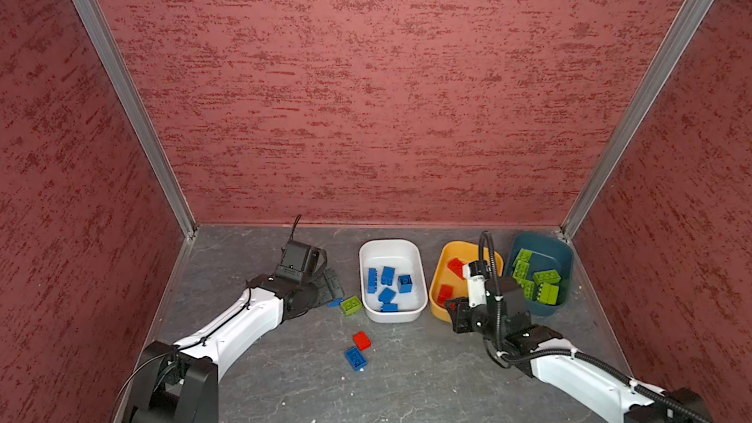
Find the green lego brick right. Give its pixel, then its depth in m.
(524, 259), 1.136 m
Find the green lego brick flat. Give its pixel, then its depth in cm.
(547, 276), 109.8 cm
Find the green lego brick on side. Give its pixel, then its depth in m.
(548, 294), 1.044 m
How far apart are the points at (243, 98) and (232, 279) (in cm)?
47.5
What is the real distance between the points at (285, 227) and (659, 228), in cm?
98.0
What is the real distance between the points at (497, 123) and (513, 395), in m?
0.66
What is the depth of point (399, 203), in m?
1.21
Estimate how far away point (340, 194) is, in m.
1.17
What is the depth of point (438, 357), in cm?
96.5
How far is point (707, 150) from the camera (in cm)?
78.0
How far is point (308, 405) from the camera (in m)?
0.89
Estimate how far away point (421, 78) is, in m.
0.90
